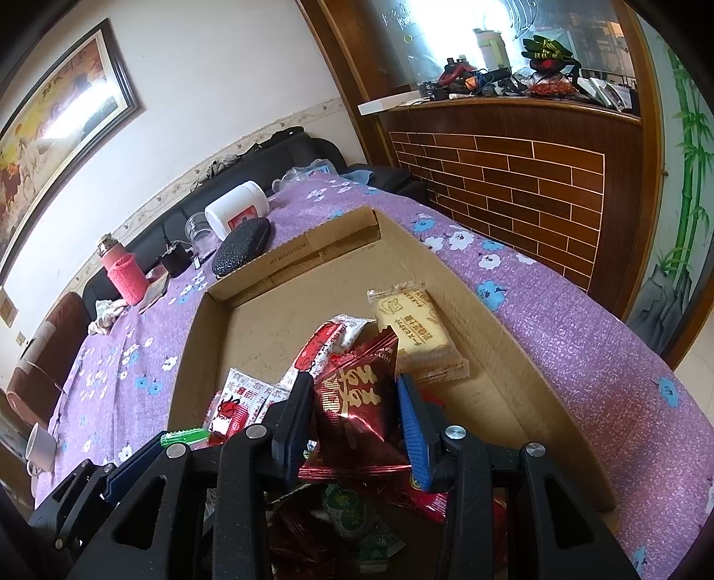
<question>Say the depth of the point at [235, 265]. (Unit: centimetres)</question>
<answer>About 32.3 cm.</answer>
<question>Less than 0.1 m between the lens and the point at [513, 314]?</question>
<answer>No.</answer>
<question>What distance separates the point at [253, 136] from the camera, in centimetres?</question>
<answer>About 135.9 cm.</answer>
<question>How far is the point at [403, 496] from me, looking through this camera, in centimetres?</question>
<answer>About 9.8 cm.</answer>
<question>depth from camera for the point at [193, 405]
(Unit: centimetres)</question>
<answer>About 17.8 cm.</answer>
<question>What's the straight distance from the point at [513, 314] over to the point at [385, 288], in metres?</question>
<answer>About 0.107 m.</answer>
